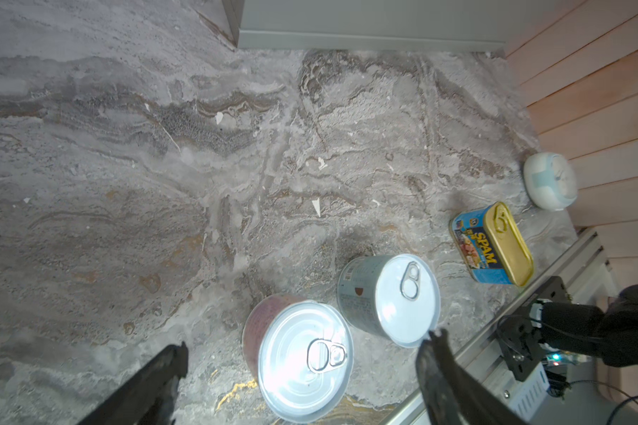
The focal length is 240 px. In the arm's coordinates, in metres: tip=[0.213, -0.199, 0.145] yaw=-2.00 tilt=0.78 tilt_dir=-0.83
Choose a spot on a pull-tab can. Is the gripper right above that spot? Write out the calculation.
Pull-tab can: pixel (388, 288)
Where the gripper would land: (240, 315)
Offset right in the image ~ 0.114 m
Offset up in the image ~ 0.022 m
Image right, in the arm's axes = (cos(yaw), sin(yaw)) = (cos(-2.00), sin(-2.00)) = (-0.416, -0.909)
Image up, in the arm's axes = (-sin(yaw), cos(yaw)) = (0.909, -0.416)
Move = offset right * image right + offset up * image up = 0.114 * (-0.416, -0.909) + 0.022 * (0.909, -0.416) = (-0.027, -0.113) m
Target = tip + move = (0.213, -0.199) + (-0.027, -0.113) = (0.186, -0.312) m
Distance to move = sqrt((-0.027)**2 + (-0.113)**2) = 0.116 m
Lined up (within 0.02 m)? 0.116 >= 0.02, so no
